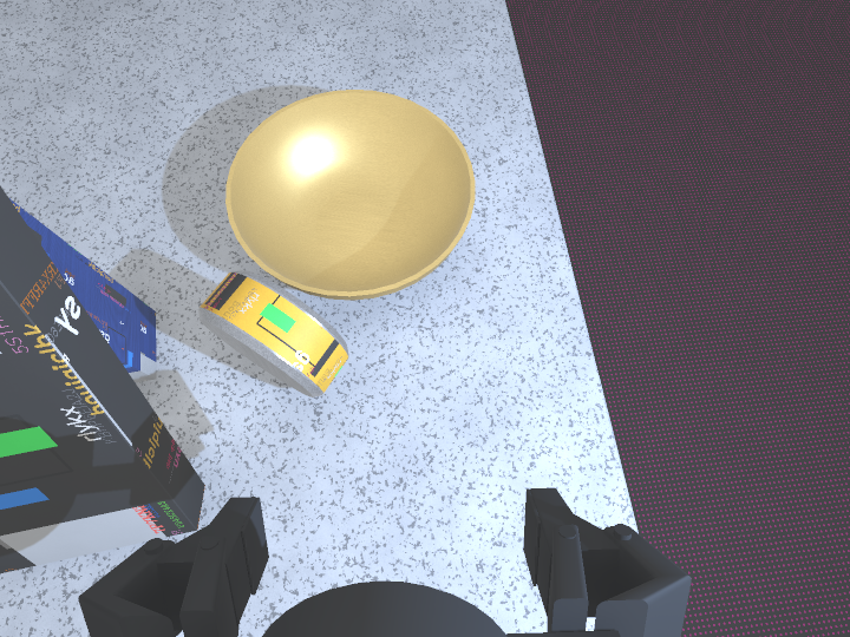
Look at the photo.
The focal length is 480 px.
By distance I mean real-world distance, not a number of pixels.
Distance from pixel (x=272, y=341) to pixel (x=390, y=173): 0.184m
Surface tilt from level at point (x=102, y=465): 61 deg
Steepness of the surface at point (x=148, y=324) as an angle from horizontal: 90 deg
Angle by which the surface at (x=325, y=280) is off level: 40 deg
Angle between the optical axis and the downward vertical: 21 deg
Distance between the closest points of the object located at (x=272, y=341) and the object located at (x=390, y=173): 0.010m
